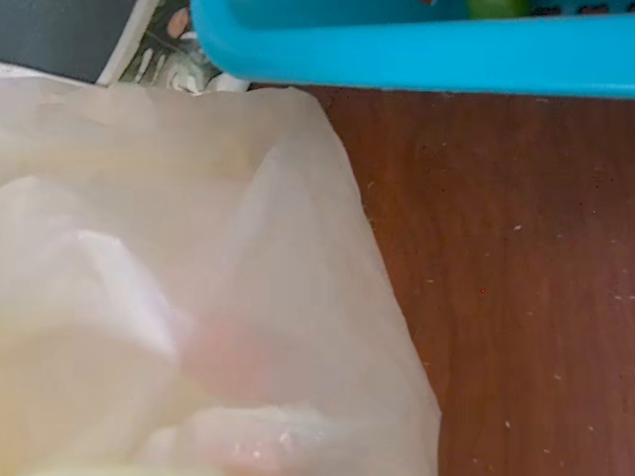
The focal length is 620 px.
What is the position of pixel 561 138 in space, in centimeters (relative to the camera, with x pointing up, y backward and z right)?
(3.3, -22.2, 8.1)

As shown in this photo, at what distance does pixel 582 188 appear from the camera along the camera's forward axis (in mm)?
217

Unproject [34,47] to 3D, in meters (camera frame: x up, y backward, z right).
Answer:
(0.073, -0.235, -0.116)

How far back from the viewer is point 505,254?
0.23 m

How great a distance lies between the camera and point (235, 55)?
0.17m

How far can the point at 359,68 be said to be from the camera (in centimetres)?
14.5

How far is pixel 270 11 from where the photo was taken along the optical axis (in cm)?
19.1

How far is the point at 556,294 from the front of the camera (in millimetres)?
219

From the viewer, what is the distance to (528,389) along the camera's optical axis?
0.729 ft

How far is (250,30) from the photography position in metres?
0.17

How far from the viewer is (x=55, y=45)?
24.0 centimetres

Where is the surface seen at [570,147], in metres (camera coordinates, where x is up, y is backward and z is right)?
(0.030, -0.220, 0.083)
